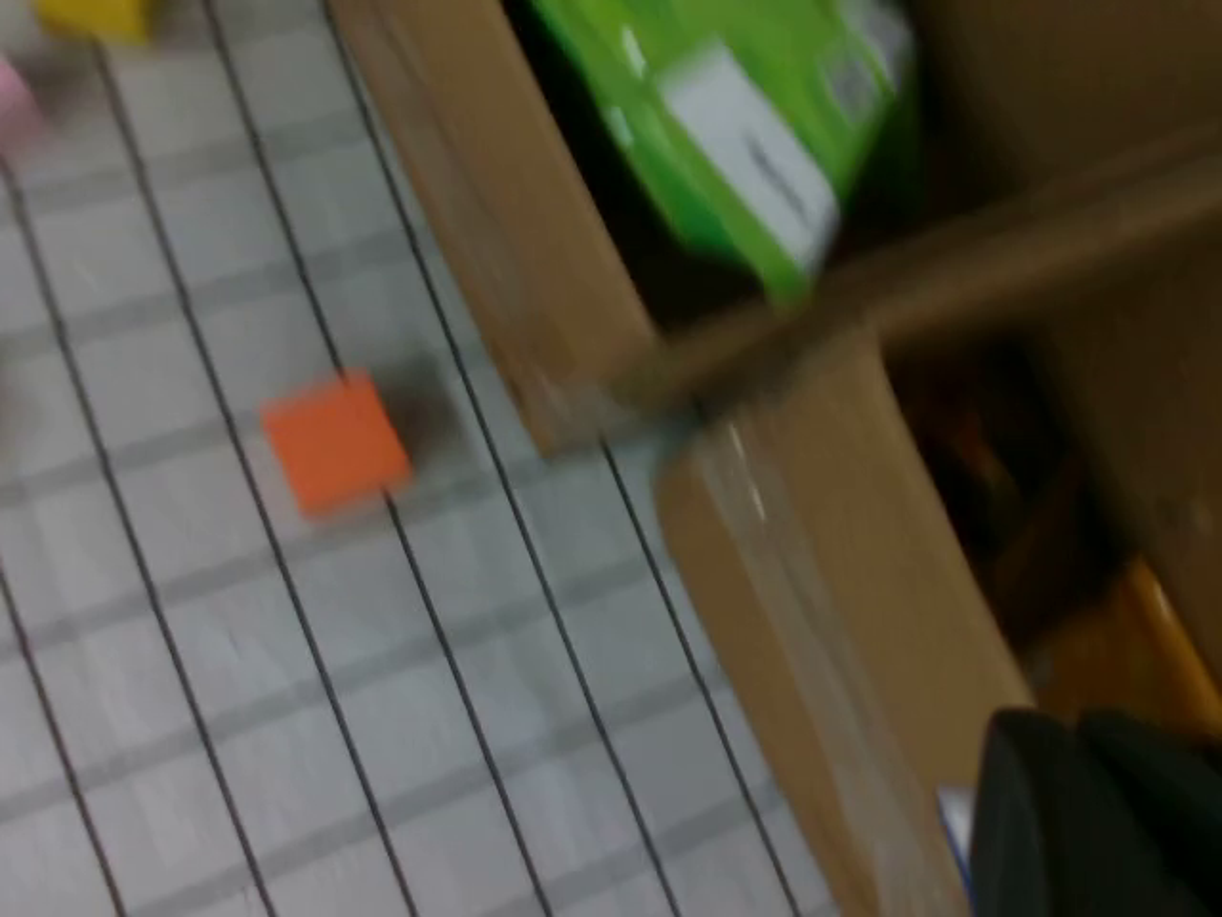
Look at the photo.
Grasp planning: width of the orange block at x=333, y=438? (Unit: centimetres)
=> About 3.5 cm, judging by the image.
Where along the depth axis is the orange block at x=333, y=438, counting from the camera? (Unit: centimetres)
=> Somewhere near 36.6 cm.
